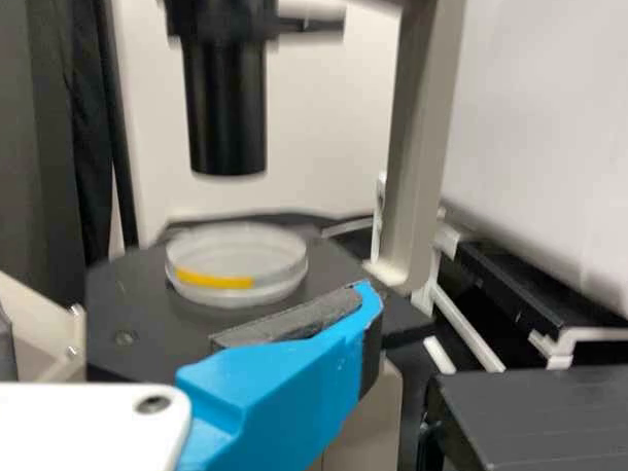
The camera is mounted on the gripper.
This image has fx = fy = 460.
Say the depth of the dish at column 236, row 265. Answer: 27.6 cm
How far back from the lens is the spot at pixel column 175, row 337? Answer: 24.1 cm
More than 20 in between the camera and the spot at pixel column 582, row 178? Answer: Nope
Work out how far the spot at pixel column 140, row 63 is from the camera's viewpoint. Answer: 87.9 cm
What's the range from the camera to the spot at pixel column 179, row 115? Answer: 93.5 cm
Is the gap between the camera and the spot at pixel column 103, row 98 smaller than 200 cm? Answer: Yep
